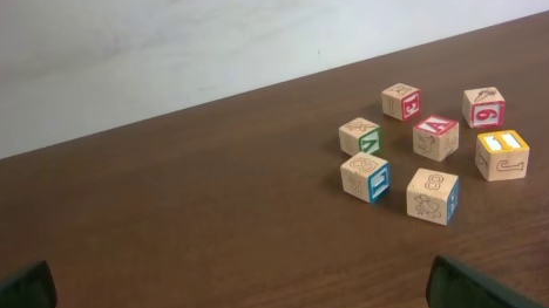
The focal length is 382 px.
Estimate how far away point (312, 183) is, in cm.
38.7
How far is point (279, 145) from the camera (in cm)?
46.5
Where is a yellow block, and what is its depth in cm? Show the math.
Pixel: (501, 155)
Edge pixels: (502, 131), (502, 179)
Size in pixels = 179 - 131 = 48 px
Real size ≈ 4.2 cm
Depth = focal length × real size / size in pixels = 382 × 4.2 / 48 = 33.4 cm
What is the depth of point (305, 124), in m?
0.491
